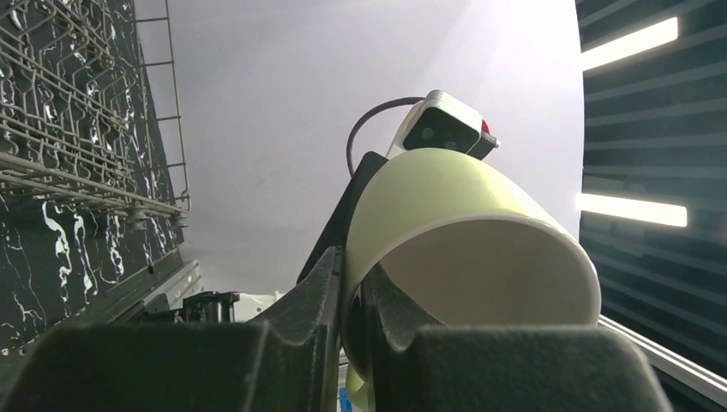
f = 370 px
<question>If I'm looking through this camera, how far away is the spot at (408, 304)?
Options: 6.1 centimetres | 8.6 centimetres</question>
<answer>8.6 centimetres</answer>
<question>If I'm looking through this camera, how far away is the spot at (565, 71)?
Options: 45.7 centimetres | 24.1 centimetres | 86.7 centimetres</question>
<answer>86.7 centimetres</answer>
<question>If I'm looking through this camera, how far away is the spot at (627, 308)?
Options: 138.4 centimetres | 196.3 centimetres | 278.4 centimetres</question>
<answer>278.4 centimetres</answer>
